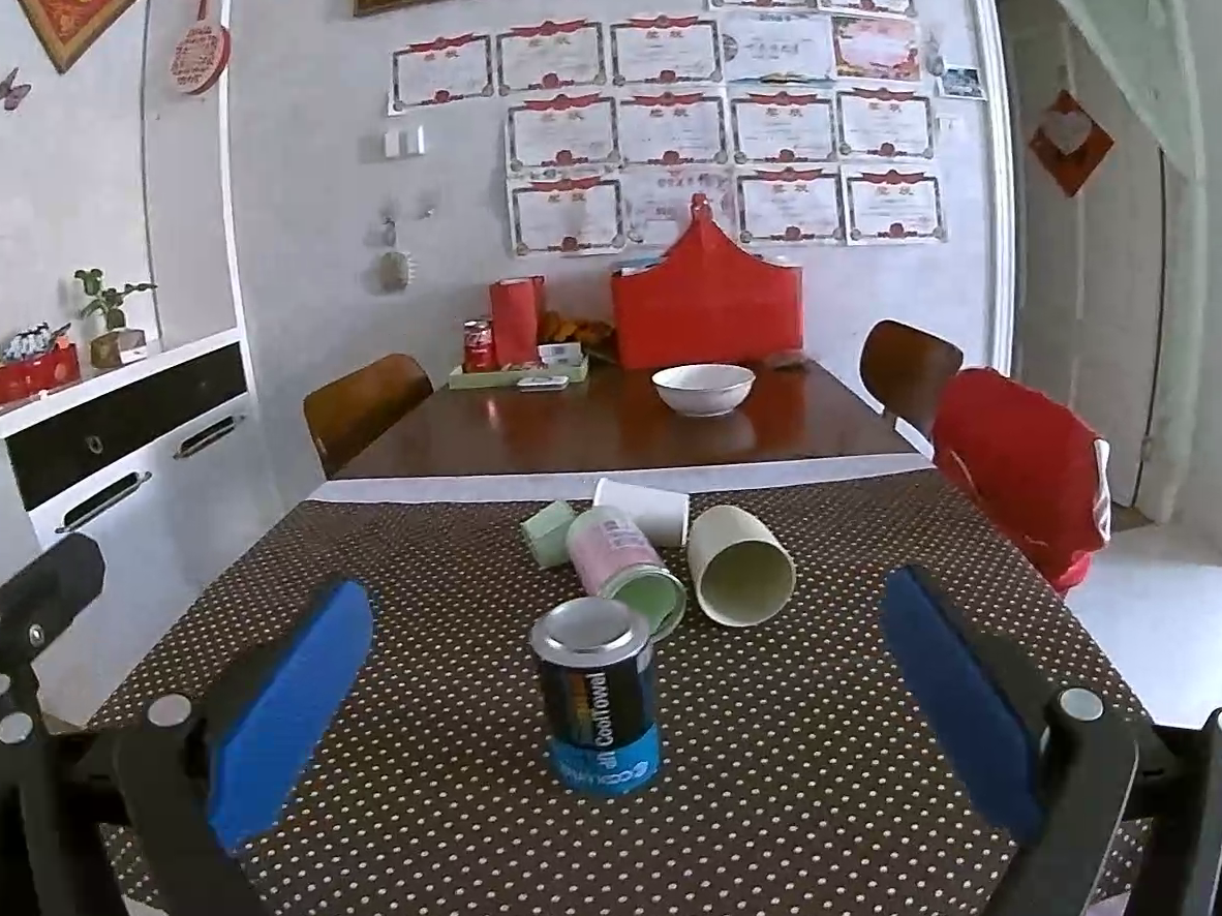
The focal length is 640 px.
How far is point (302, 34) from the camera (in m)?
1.395
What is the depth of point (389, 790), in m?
0.327
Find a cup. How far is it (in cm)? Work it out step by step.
Location: (738, 566)
Opposite edges: (696, 597), (774, 536)
Span in the image = √((774 - 696)² + (597 - 536)²) = 99 px
True span ≈ 8.1 cm
Depth = focal length · true span / span in the image = 640 · 8.1 / 99 = 52.4 cm
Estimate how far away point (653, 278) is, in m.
1.356
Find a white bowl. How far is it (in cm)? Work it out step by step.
Location: (710, 397)
Opposite edges: (658, 390), (750, 390)
Span in the image = 750 - 658 = 92 px
True span ≈ 15.0 cm
Depth = focal length · true span / span in the image = 640 · 15.0 / 92 = 104.3 cm
